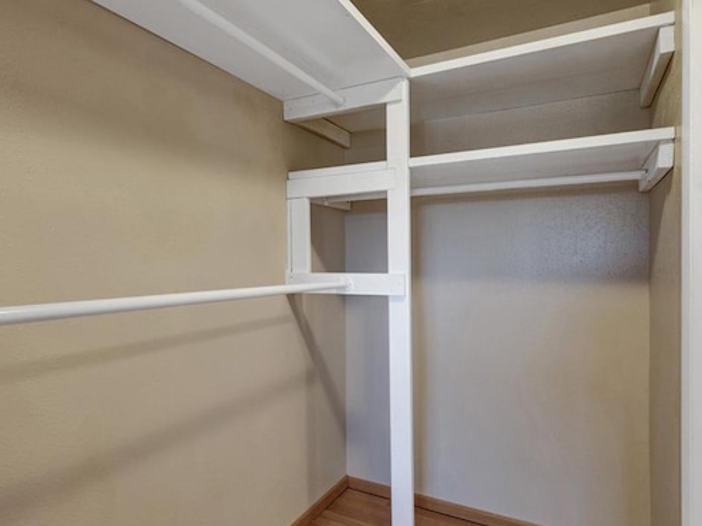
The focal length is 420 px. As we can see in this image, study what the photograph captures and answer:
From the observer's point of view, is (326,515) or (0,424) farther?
(326,515)

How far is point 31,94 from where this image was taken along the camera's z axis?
2.96 ft

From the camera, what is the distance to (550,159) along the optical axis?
1.53 metres

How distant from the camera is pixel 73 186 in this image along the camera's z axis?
99 cm

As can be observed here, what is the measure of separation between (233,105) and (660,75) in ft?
4.66

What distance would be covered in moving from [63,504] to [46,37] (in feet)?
3.68

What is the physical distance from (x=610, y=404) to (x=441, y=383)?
702mm

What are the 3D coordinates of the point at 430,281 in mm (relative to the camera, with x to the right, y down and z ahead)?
(400, 94, 2220)

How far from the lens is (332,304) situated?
7.31 ft

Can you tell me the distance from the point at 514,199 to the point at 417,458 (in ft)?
4.57

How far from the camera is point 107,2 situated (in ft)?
3.41

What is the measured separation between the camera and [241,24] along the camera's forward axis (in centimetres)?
127

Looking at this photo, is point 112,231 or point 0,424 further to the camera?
point 112,231

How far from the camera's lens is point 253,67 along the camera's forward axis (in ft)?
4.78

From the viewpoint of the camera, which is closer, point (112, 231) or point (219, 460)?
point (112, 231)

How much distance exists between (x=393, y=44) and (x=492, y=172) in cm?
82

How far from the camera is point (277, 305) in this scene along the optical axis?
177 centimetres

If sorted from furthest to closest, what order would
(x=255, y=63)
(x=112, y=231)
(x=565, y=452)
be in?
(x=565, y=452), (x=255, y=63), (x=112, y=231)

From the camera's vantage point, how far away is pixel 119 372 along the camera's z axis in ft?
3.62

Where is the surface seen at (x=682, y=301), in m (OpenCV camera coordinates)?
(0.81, 0.09, 1.12)

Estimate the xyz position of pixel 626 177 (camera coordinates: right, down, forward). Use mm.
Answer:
(1025, -321, 1689)

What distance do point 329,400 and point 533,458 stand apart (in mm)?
981

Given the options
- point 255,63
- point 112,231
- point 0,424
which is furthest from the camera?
point 255,63
